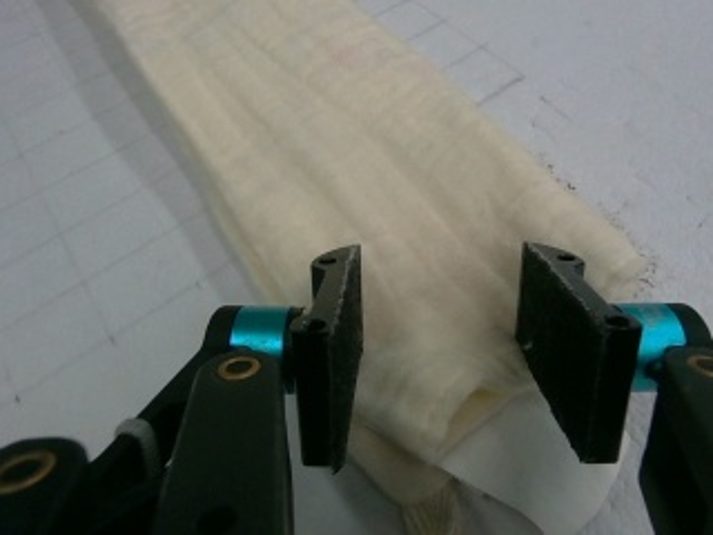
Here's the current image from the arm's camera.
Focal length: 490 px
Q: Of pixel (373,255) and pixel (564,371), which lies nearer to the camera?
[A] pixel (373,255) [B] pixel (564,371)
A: [B] pixel (564,371)
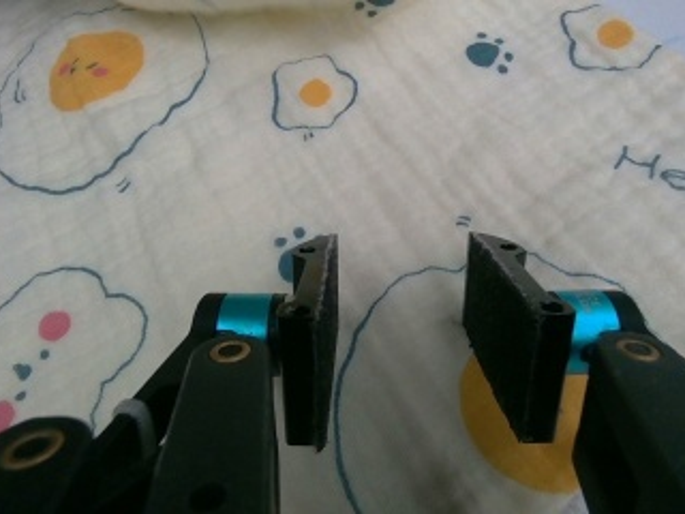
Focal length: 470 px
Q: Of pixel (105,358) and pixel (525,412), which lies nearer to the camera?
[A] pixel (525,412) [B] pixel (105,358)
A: [A] pixel (525,412)
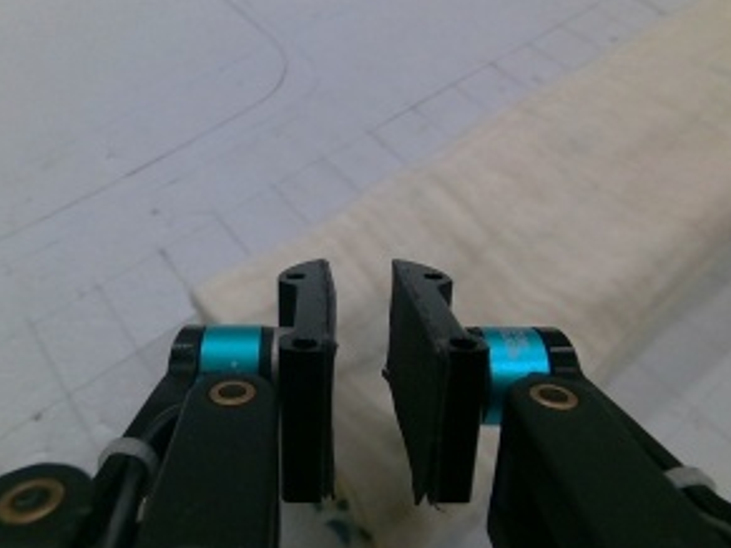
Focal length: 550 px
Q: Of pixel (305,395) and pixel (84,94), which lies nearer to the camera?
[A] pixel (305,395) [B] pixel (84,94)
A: [A] pixel (305,395)
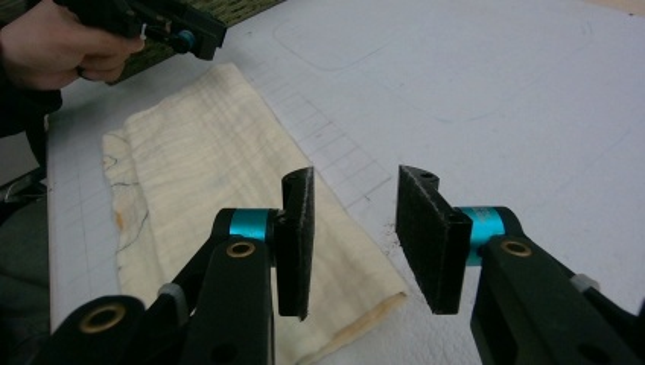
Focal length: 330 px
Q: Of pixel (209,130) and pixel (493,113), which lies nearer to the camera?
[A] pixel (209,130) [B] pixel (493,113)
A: [B] pixel (493,113)
